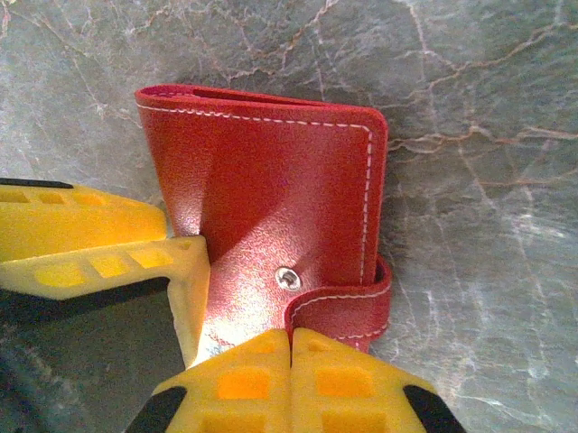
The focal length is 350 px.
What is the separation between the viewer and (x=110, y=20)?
0.373 ft

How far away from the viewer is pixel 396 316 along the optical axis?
0.116 metres

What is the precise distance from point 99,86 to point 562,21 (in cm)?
14.0

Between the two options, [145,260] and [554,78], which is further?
[145,260]

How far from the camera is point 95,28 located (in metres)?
0.119

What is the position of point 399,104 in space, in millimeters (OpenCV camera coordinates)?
(25, -26, 84)

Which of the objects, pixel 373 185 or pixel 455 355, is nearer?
pixel 373 185

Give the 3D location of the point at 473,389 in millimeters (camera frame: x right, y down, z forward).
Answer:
(60, 58, 116)

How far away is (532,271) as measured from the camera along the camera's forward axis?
0.287 ft

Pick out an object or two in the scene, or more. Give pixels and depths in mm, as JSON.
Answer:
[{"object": "flat red stitched-leather folding wallet", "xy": [271, 190], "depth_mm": 95}]

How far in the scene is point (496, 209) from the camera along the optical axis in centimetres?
8.5

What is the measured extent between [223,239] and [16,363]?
0.196 ft

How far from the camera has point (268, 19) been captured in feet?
0.291

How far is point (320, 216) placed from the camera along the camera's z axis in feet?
0.305

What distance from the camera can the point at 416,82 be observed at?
0.079m

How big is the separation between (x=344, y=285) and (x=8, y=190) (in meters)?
0.114

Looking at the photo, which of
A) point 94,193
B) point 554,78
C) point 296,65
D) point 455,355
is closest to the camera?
point 554,78
